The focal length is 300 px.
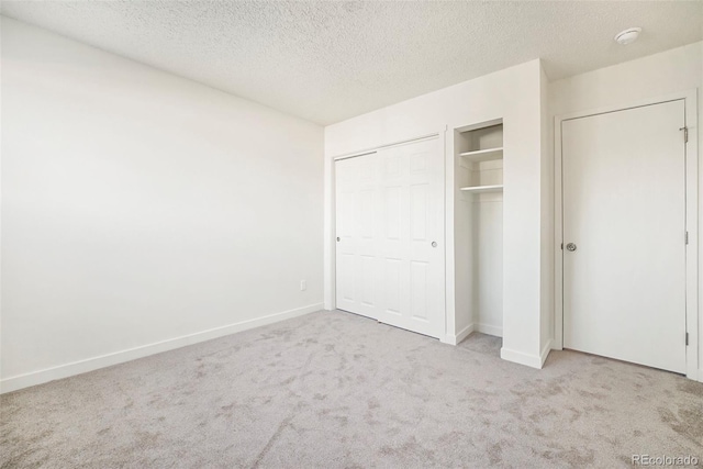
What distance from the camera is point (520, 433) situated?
1640mm

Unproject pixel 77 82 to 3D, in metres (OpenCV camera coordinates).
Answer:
(-2.12, -1.17, 2.29)

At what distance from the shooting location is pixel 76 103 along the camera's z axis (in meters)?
2.28

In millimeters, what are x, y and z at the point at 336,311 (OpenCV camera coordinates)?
(-201, 1040, 4000)

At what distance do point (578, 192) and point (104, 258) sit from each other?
13.6 feet

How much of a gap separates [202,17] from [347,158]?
88.2 inches

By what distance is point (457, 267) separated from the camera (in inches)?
116

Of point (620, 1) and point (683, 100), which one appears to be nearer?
point (620, 1)

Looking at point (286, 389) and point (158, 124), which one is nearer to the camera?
point (286, 389)

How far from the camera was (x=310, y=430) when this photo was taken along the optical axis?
167 centimetres

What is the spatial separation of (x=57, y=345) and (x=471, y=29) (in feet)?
12.5

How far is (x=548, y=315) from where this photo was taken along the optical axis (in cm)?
276

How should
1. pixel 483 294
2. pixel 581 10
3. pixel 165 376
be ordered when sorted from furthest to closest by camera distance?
pixel 483 294, pixel 165 376, pixel 581 10

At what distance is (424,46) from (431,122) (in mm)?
850

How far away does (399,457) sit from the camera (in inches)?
58.2

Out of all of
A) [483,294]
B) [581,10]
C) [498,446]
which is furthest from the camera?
[483,294]

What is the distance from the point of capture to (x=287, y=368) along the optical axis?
239 cm

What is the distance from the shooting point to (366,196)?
12.3ft

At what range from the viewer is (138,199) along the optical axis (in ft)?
8.43

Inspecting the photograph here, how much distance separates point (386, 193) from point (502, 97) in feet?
4.85

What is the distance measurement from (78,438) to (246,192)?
2320 mm

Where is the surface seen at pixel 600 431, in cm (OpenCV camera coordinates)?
(140, 110, 166)
